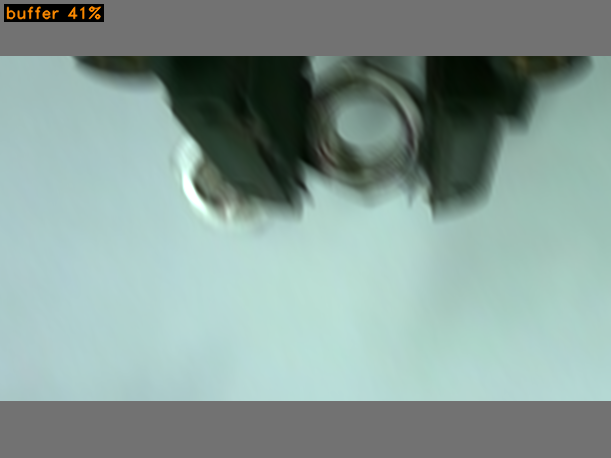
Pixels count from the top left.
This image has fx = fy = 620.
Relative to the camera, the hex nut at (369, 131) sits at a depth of 12.1 cm.
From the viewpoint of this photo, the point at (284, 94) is 9.3 cm away.
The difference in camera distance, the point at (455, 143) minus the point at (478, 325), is -6.4 cm.
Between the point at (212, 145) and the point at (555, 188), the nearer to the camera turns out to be the point at (212, 145).
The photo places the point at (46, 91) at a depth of 14.1 cm.
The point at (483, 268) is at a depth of 13.8 cm.
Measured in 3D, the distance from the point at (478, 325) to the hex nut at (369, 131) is 5.6 cm.
